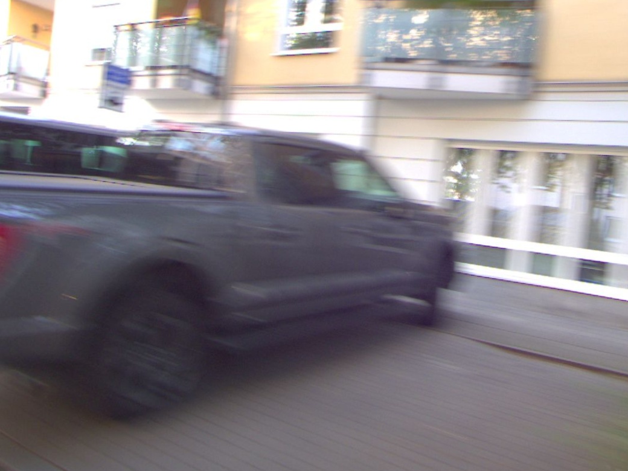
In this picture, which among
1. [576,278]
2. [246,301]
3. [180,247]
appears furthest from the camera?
[576,278]

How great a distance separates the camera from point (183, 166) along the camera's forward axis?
5.04 meters

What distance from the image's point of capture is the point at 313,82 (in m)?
11.2

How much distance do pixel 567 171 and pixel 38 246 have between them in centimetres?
719

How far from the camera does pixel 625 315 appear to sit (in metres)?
7.37

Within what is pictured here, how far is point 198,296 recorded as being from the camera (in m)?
4.45

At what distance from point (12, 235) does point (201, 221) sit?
3.73 ft

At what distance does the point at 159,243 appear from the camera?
3.92 meters

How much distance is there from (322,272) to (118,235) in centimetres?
186

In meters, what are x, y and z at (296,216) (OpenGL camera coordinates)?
(-0.12, 0.14, -4.83)

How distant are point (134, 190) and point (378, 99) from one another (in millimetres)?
6347

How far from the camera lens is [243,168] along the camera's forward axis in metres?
4.62

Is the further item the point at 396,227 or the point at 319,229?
the point at 396,227

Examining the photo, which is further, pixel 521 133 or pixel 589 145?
pixel 521 133

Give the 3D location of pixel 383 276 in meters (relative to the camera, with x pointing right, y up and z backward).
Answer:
(0.68, -0.39, -5.80)

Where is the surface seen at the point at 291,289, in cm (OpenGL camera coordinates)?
(-16, -41, -487)

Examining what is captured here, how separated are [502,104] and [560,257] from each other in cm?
238

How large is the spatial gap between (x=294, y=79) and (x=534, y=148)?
496 centimetres

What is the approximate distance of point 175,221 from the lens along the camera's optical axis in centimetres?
405

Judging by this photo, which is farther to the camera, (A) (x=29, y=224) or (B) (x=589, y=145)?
(B) (x=589, y=145)

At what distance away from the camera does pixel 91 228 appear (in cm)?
367

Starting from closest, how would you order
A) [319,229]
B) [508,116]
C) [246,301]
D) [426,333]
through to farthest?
[246,301], [319,229], [426,333], [508,116]

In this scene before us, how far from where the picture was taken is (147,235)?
3.85 metres
